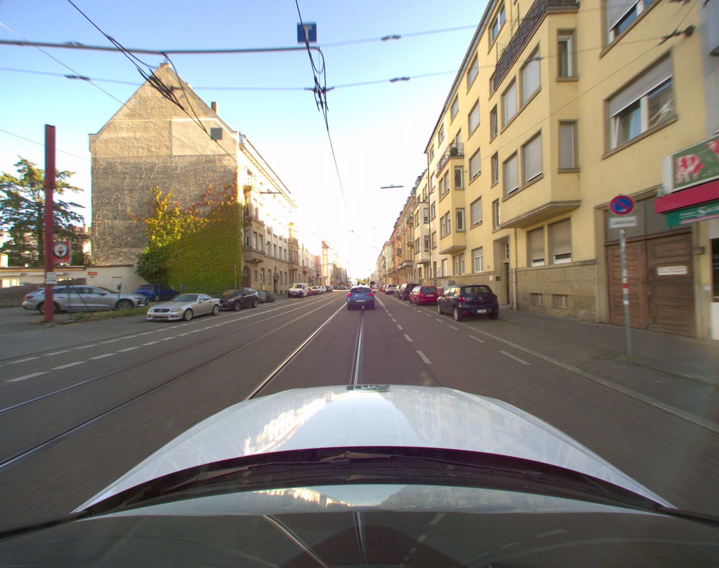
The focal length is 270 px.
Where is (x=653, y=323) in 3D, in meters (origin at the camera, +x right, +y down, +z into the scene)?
(7.76, 1.09, 7.22)

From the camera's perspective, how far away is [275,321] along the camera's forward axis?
11.6 m

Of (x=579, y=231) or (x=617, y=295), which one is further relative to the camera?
(x=579, y=231)

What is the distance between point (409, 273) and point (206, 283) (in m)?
28.1

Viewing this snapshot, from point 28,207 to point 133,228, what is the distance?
78.0 feet

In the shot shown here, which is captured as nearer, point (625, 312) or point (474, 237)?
point (625, 312)

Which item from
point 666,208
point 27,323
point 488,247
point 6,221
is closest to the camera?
point 666,208

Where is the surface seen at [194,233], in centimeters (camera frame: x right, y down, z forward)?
(-1681, -475, 2660)

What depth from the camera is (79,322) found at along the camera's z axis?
11618 millimetres

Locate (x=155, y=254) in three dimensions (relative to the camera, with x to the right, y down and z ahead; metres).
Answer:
(-20.60, -2.74, 26.45)

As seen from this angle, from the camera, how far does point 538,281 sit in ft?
38.4

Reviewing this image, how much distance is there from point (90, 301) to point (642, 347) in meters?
22.4

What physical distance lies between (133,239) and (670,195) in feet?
119

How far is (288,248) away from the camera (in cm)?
4382

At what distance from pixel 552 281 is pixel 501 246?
5.05 m

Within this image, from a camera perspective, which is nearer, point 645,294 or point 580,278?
point 645,294

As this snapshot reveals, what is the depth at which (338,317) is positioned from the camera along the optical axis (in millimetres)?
12705

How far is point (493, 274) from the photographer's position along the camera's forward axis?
15.6m

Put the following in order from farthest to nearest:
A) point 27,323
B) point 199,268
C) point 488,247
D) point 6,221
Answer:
point 6,221, point 199,268, point 488,247, point 27,323

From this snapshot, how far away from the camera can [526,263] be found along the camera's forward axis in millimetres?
12512

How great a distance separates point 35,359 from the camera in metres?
6.50

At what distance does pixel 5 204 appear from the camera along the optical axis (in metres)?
33.7

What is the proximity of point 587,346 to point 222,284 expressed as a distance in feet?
91.6
